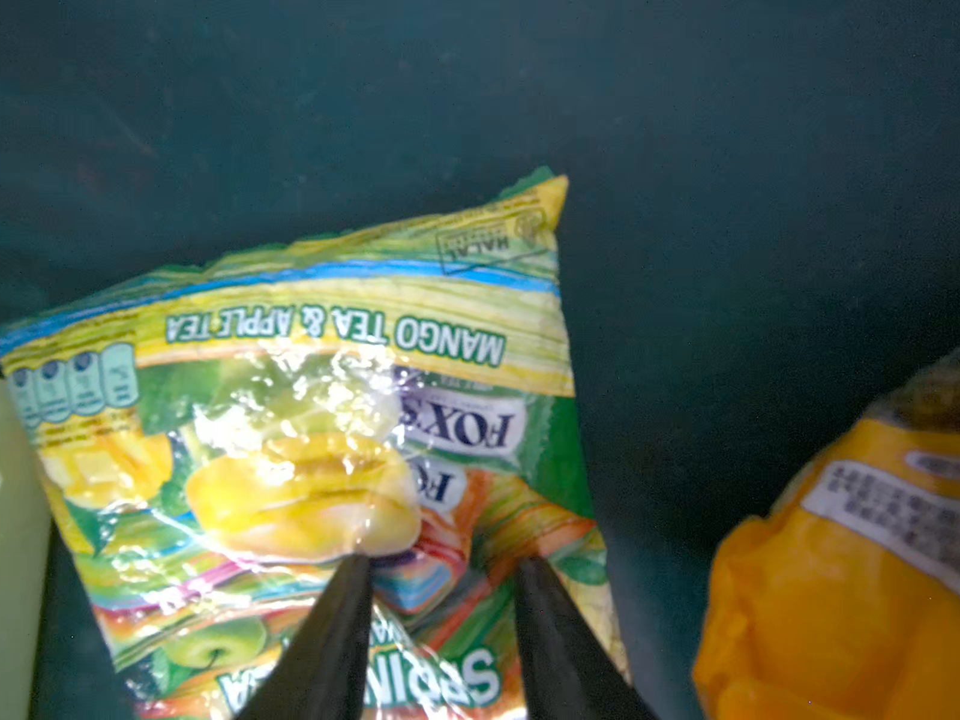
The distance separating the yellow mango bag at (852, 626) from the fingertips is 73mm.
